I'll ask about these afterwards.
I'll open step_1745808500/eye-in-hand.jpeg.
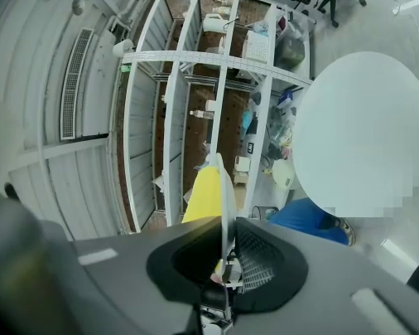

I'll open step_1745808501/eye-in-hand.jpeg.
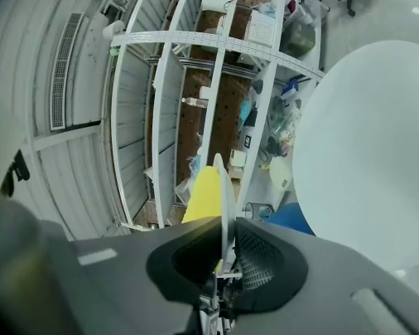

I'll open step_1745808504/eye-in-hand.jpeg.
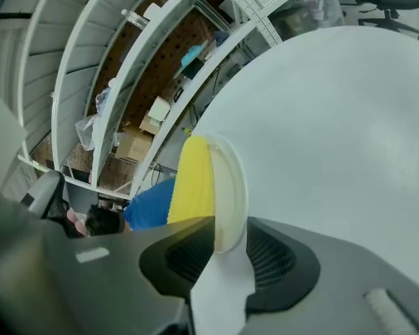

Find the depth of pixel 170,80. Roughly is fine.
1.12 metres.
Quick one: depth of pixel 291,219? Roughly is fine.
0.09 metres.
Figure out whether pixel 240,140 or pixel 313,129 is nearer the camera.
Pixel 313,129.
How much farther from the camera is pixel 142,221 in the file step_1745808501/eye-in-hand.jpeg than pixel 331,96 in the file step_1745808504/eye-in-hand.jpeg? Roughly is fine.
2.16 metres.
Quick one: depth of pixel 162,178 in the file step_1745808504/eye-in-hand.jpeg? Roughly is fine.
1.18 metres.
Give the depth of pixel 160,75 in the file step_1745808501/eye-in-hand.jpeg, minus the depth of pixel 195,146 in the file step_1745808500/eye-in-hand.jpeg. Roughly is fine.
-0.93 metres.
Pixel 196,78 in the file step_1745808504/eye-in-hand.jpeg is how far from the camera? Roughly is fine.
0.70 metres.
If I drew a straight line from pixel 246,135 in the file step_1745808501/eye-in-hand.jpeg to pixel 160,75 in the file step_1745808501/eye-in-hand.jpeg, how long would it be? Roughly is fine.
0.90 metres.
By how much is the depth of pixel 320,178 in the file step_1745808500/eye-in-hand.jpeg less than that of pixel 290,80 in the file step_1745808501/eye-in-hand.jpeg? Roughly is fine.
0.69 metres.
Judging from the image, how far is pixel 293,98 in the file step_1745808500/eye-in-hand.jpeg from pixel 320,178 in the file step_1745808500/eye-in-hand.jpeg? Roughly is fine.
1.19 metres.
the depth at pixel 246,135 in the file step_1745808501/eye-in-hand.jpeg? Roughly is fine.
1.15 metres.
